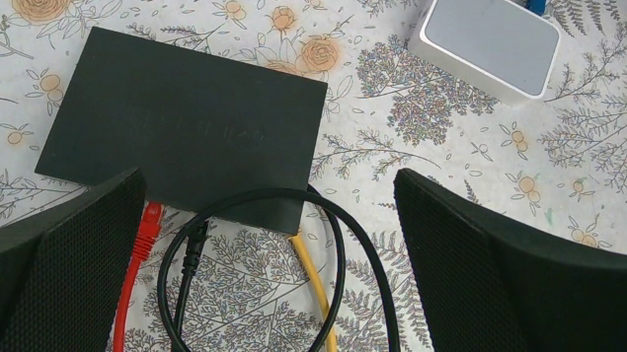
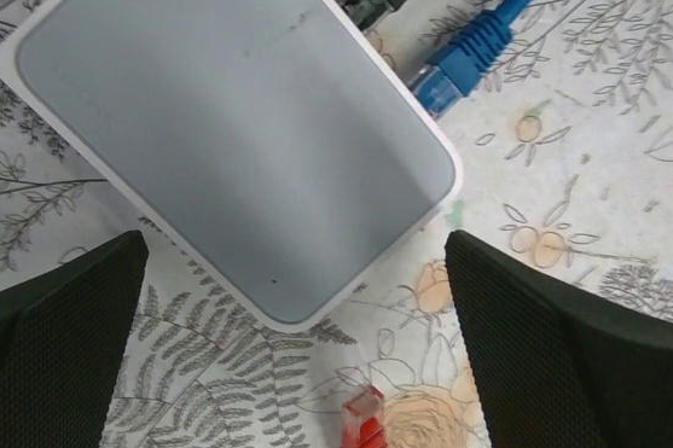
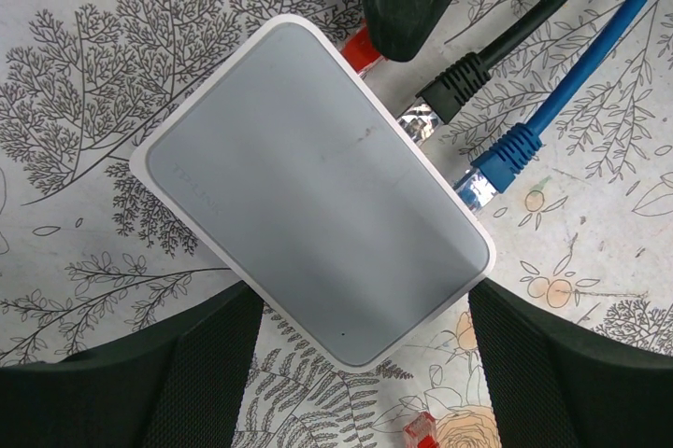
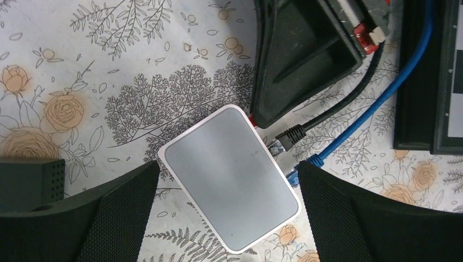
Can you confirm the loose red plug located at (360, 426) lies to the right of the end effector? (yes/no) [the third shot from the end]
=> yes
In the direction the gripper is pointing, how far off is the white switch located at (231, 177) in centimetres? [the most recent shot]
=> Around 0.7 centimetres to go.
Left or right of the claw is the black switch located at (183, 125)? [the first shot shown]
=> I'd say left.
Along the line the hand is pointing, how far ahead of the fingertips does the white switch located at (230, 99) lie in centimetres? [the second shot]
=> 1.2 centimetres.
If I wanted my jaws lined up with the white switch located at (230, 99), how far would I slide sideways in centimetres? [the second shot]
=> Maybe 1.6 centimetres left.
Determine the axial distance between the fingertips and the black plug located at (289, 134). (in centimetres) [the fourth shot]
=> Approximately 3.9 centimetres.
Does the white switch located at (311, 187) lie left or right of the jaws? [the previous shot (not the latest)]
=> From what I can see, left.
